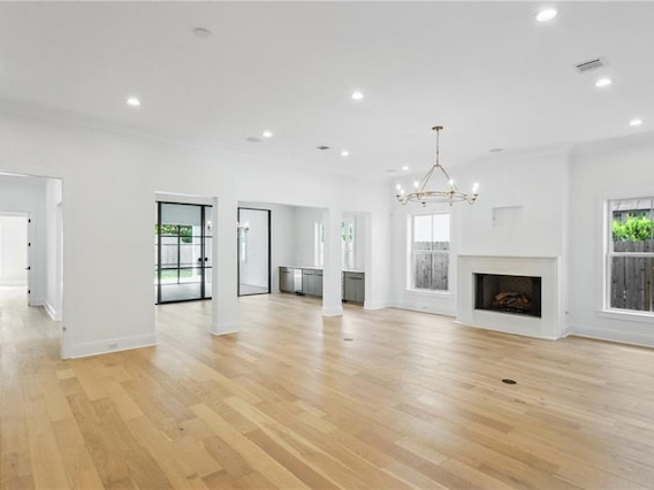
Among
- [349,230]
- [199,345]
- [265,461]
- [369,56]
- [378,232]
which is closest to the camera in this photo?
[265,461]

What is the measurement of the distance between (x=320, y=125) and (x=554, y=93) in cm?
270

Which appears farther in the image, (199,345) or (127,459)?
(199,345)

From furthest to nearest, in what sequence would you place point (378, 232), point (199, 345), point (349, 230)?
point (349, 230) > point (378, 232) > point (199, 345)

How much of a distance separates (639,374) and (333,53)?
188 inches

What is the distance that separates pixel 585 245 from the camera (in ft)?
20.6

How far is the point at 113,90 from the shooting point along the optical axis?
4010 mm

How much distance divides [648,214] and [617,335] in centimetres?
188

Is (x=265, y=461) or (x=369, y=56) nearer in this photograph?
(x=265, y=461)

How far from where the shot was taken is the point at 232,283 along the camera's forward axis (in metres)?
6.37

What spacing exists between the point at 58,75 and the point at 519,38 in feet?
13.5

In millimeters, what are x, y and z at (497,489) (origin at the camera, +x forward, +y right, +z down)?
(2289, 1008, 1444)

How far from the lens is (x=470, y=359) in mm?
4956

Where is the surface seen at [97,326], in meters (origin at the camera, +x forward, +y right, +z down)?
(5.04, -3.00, 1.06)

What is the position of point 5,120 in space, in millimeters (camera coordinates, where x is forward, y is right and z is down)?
(4392, -3671, -1424)

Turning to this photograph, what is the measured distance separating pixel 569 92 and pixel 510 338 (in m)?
3.73

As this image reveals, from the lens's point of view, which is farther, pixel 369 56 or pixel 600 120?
pixel 600 120

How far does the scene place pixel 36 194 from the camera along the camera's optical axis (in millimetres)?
9387

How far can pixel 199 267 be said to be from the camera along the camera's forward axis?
10.5 meters

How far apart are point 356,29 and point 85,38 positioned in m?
2.10

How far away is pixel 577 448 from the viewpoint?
278cm

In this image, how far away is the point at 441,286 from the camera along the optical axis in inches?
330

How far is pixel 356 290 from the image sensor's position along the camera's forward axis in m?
9.83
